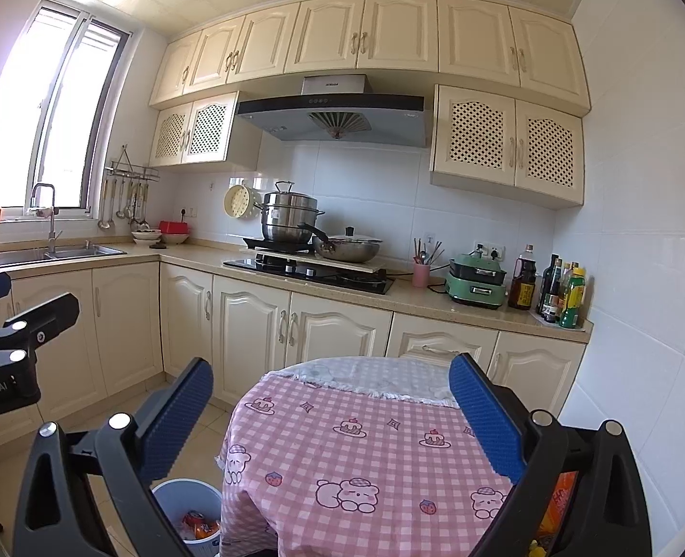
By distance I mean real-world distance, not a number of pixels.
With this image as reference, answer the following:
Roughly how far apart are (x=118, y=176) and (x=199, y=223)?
71.3 centimetres

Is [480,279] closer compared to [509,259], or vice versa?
[480,279]

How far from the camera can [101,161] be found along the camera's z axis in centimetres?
131.4

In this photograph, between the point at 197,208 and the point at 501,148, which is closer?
the point at 501,148

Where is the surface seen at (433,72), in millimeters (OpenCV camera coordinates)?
(408, -896, 1026)

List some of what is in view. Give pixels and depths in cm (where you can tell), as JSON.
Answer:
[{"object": "orange packet", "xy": [562, 501]}, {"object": "pink checked cloth", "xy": [358, 453], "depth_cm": 38.9}]

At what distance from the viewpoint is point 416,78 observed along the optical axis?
43.82 inches

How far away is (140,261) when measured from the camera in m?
1.25

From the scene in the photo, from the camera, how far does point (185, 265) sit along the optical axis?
1327 millimetres

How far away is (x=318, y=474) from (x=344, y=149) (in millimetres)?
1637

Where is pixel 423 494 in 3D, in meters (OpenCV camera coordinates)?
(0.110, 0.287, 0.308)

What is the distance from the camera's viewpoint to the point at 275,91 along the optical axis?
1408 mm

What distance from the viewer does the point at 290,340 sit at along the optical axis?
120.2 centimetres

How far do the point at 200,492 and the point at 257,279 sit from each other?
2.831 feet

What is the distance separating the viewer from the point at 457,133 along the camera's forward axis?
1141 mm

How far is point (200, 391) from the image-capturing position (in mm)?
96

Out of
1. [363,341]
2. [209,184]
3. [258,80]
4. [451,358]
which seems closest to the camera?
[451,358]

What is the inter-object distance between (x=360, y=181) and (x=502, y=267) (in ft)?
3.01
